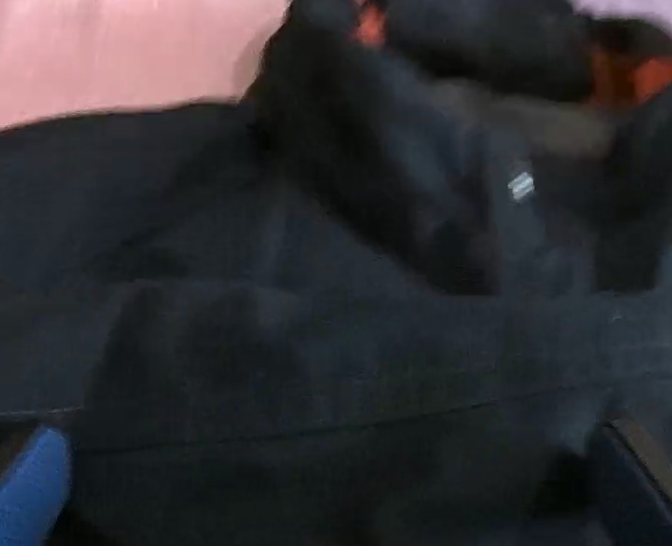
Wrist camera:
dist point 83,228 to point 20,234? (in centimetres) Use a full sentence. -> A straight line from point 83,228 to point 20,234 would be 2 cm long.
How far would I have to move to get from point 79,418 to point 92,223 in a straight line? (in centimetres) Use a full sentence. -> Going straight from point 79,418 to point 92,223 covers 5 cm.
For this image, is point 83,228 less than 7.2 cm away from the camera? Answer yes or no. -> No
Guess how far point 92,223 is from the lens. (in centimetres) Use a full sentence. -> Point 92,223 sits 14 cm from the camera.
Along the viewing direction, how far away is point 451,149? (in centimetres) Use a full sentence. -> Seen from the camera, point 451,149 lies at a depth of 15 cm.
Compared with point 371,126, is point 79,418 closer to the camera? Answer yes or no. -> Yes
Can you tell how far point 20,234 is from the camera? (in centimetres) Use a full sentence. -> The picture puts point 20,234 at a depth of 13 cm.
